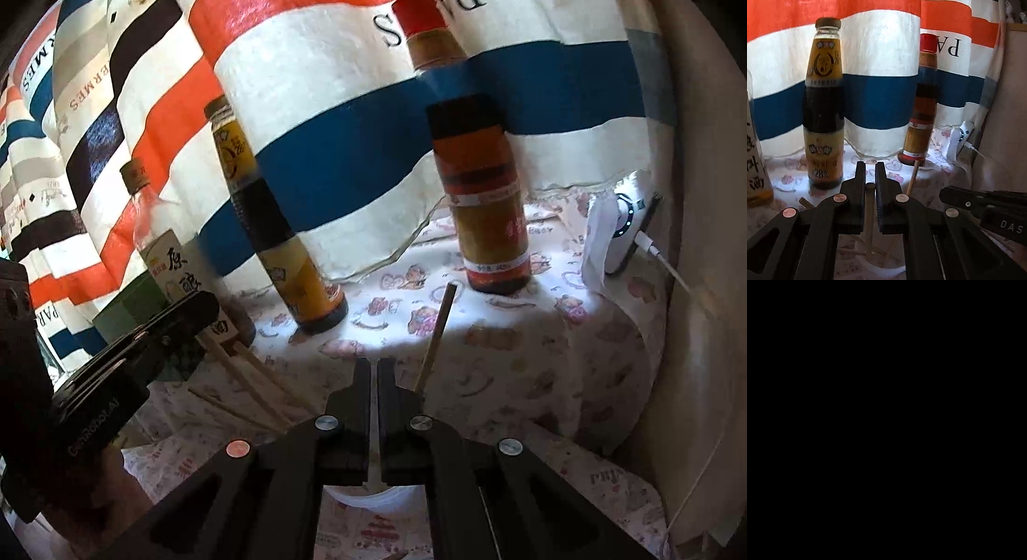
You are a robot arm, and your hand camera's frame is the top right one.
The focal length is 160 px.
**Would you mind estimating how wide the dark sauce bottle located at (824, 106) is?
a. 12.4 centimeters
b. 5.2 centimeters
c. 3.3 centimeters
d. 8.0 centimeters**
b

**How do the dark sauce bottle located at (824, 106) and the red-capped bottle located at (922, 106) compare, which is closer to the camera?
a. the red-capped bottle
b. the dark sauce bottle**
b

